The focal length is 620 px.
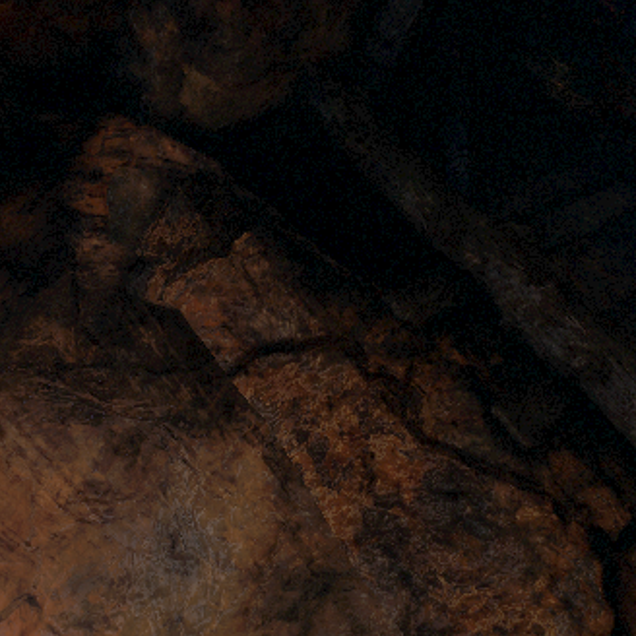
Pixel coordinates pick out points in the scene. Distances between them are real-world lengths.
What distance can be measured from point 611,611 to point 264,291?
2147 mm

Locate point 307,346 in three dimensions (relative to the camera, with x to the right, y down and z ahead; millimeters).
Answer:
(-82, 131, 3542)

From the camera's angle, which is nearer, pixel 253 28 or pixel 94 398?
pixel 253 28

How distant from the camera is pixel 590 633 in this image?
2891 mm

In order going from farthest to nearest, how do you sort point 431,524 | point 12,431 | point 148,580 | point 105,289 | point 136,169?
point 148,580, point 12,431, point 105,289, point 136,169, point 431,524

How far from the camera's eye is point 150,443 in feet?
19.2

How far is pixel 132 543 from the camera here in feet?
22.2

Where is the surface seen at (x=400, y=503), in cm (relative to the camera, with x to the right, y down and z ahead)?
(37, 86, 324)

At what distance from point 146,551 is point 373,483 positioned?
163 inches

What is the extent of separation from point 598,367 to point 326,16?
226 cm

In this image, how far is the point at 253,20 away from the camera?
10.1 feet

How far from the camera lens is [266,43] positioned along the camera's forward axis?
10.7 ft

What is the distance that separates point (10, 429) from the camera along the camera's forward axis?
577cm

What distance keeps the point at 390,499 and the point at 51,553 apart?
5122mm

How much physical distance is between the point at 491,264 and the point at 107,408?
3.51 m

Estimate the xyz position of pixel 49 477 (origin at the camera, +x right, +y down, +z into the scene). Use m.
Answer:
(-2.66, 1.52, 6.13)

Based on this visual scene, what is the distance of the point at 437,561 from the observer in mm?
3156

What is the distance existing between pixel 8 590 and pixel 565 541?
247 inches

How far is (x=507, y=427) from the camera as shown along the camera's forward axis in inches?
117

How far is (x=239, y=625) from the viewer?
557 cm

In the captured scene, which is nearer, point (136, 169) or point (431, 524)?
point (431, 524)

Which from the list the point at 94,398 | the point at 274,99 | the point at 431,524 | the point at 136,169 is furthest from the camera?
the point at 94,398

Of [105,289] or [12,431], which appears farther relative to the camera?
[12,431]
